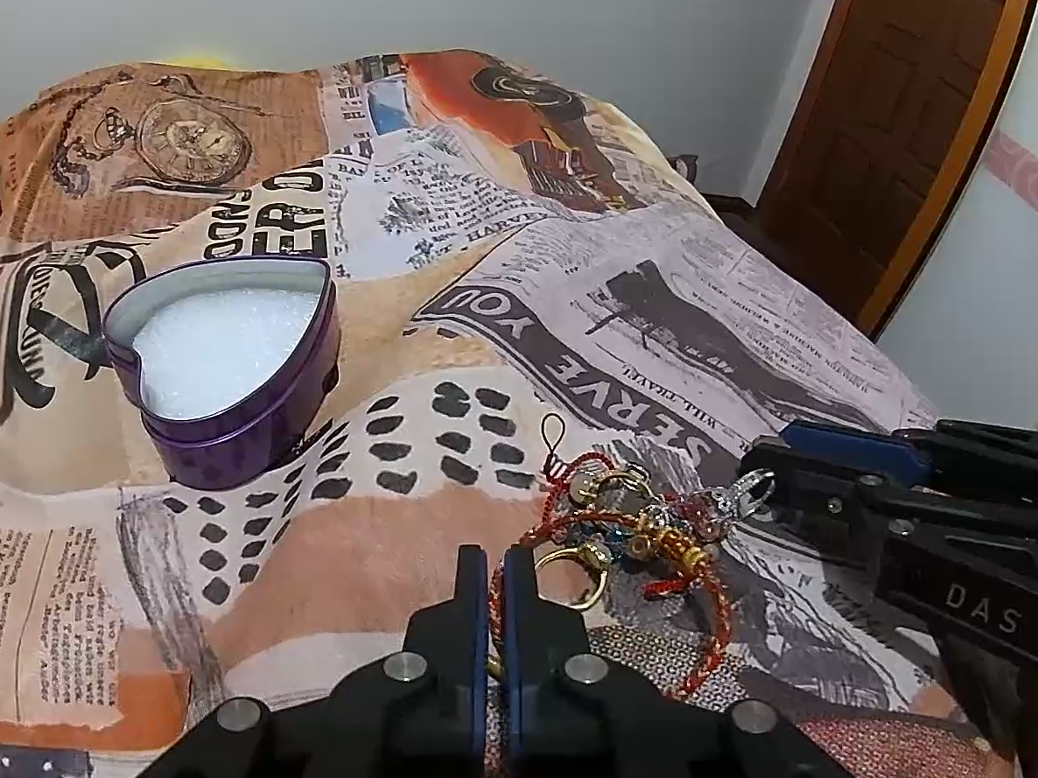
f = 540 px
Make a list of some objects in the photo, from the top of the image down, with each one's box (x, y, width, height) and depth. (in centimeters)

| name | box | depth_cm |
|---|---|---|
| purple heart-shaped tin | [103, 256, 237, 234] | 16.4 |
| gold ring | [535, 543, 73, 69] | 13.5 |

